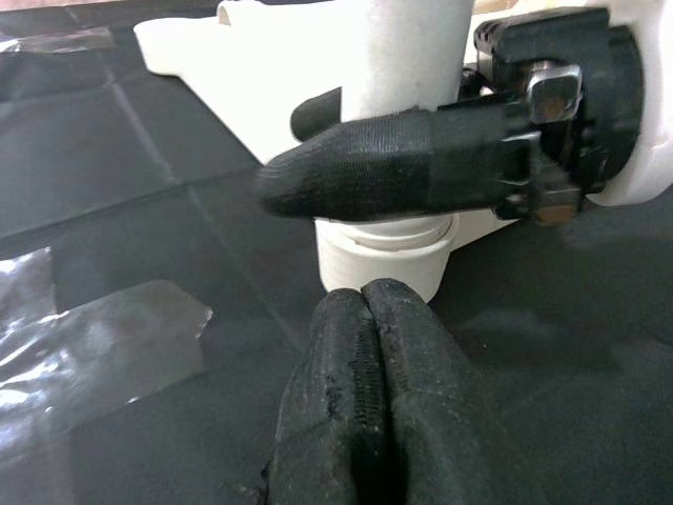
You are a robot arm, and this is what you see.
The camera's distance to the surface at x=328, y=164 comes out to 4 inches.
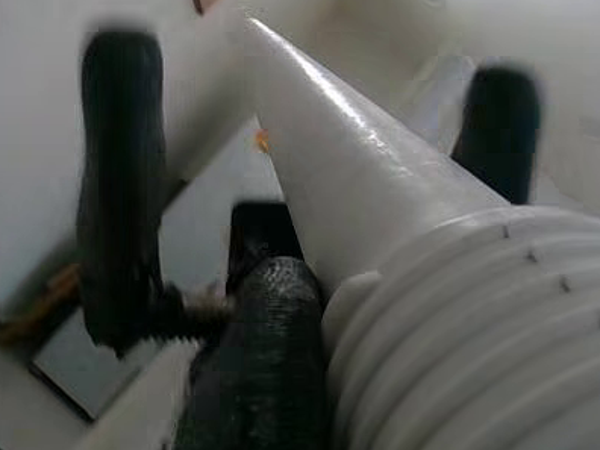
The camera's distance to the surface at x=531, y=267 comes out to 3 inches.
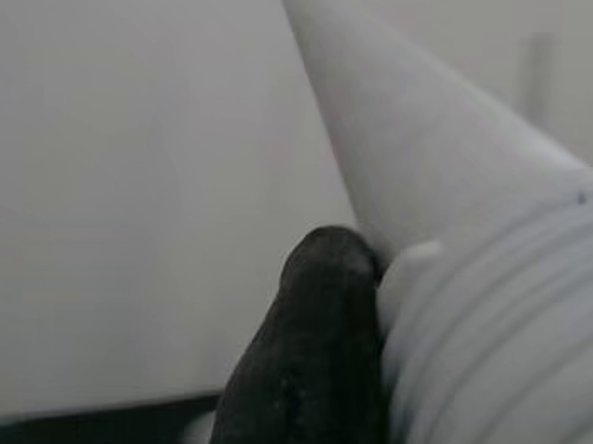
The camera's distance to the surface at x=298, y=424 comes out to 3 inches.
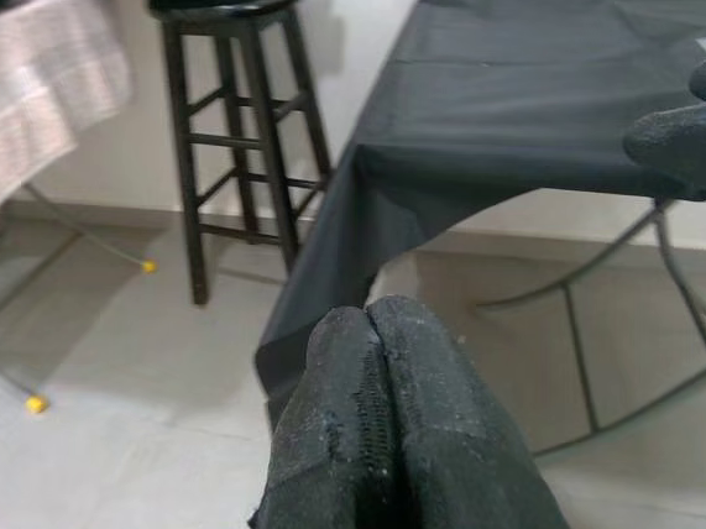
The camera's distance to the surface at x=654, y=56 comes out to 16 inches.
